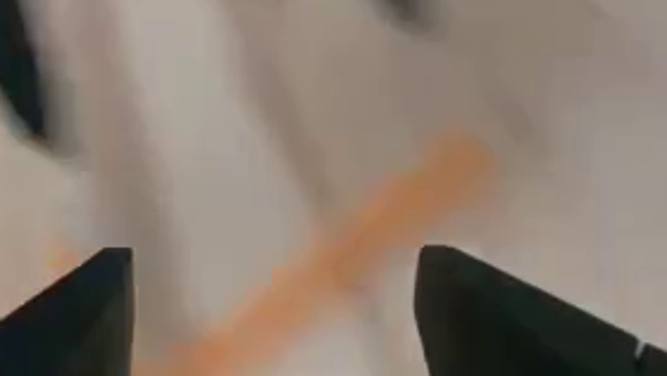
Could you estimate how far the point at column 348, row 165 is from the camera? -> roughly 21.3 cm
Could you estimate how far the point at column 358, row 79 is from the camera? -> roughly 22.2 cm
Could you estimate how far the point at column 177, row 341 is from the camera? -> roughly 20.9 cm
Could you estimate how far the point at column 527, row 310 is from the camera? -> roughly 8.8 cm
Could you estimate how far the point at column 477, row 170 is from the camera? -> roughly 20.1 cm
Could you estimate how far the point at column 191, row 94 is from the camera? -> roughly 24.0 cm
